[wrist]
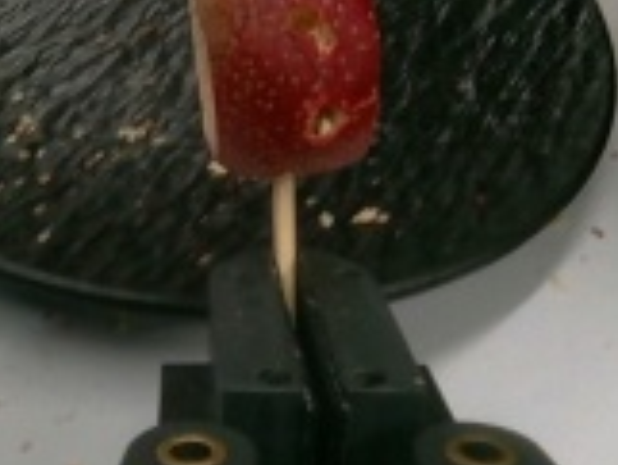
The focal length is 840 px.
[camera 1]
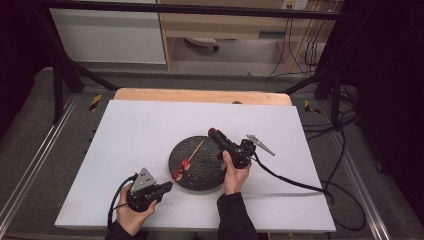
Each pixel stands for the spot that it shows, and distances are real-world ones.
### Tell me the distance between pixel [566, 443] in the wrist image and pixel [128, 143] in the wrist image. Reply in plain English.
Pixel [128, 143] in the wrist image lies at a distance from pixel [566, 443] in the wrist image of about 11.0 centimetres.

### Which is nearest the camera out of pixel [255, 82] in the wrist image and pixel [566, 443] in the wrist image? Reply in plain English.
Measured from the camera, the closer of pixel [255, 82] in the wrist image and pixel [566, 443] in the wrist image is pixel [255, 82] in the wrist image.

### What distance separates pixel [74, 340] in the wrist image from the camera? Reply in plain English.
The camera is separated from pixel [74, 340] in the wrist image by 16.0 centimetres.

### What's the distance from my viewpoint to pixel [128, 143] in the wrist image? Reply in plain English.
The estimated depth of pixel [128, 143] in the wrist image from the camera is 18.3 centimetres.

